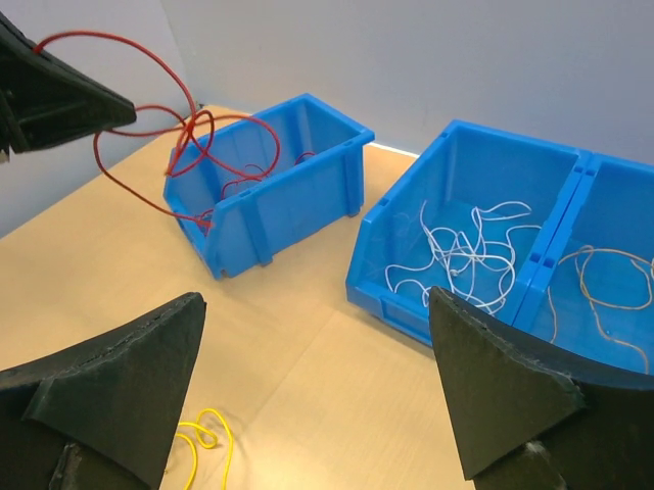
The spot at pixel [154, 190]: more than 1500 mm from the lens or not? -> no
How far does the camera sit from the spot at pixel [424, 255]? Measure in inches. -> It's roughly 18.6 in from the lens.
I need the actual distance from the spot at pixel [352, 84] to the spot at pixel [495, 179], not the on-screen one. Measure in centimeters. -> Looks like 26.6 cm.
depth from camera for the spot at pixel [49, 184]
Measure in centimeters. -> It's 66.5 cm away.
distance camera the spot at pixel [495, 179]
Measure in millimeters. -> I'd estimate 474 mm.
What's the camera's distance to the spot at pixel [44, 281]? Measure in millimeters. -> Around 519 mm.
